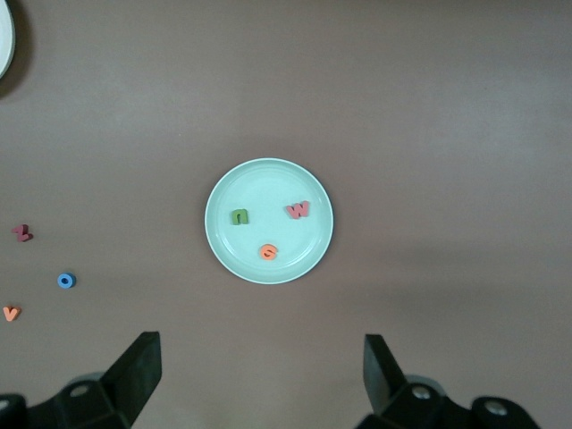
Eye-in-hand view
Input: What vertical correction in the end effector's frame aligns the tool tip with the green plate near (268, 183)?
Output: Move the gripper 2.6 in up.
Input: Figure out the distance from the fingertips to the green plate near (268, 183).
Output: I estimate 15.6 in.
